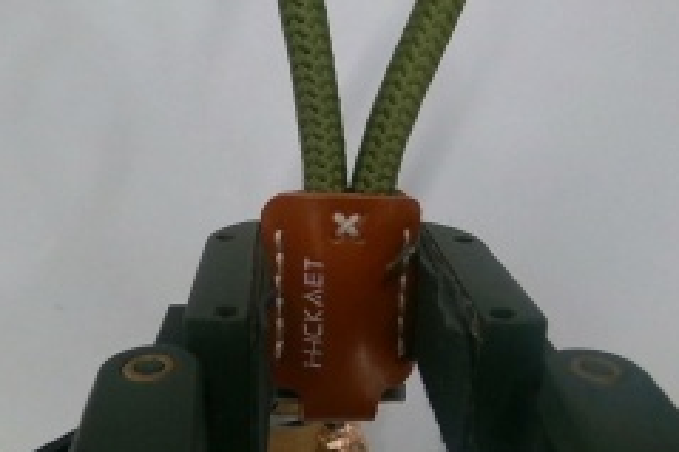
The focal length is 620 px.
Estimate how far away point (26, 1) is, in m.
0.164
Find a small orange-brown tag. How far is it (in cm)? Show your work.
Location: (339, 237)
Opposite edges: (340, 194), (340, 419)
Apparent span = 419 - 194 = 225 px
Physical span ≈ 3.8 cm
Depth = focal length · physical span / apparent span = 620 · 3.8 / 225 = 10.5 cm
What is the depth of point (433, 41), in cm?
10.0
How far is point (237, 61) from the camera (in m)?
0.169
